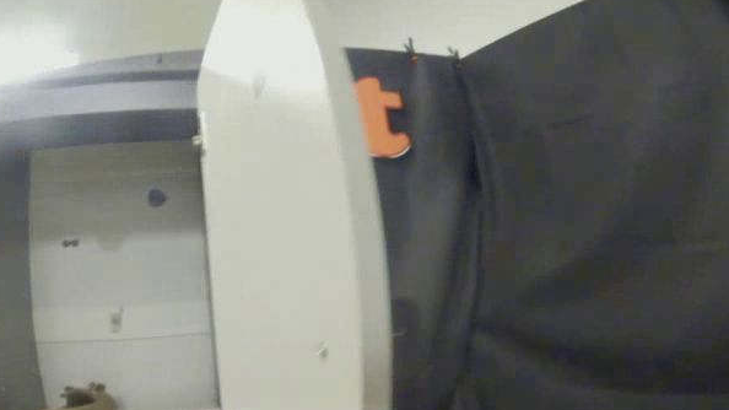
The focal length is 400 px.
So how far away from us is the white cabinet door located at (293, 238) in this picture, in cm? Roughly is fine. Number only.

22

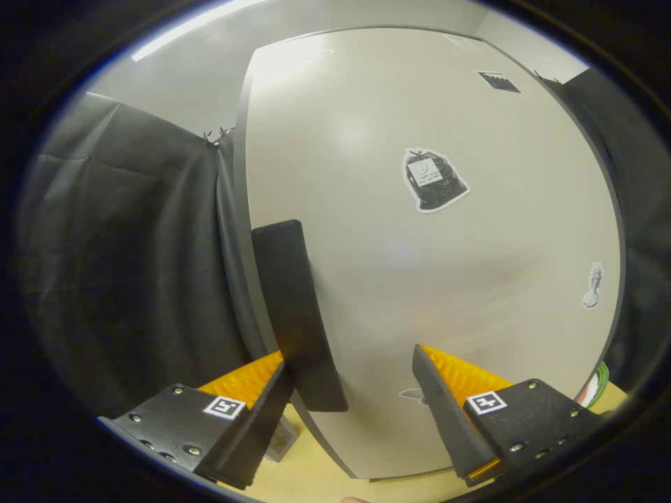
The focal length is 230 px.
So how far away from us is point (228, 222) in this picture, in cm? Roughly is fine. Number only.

83

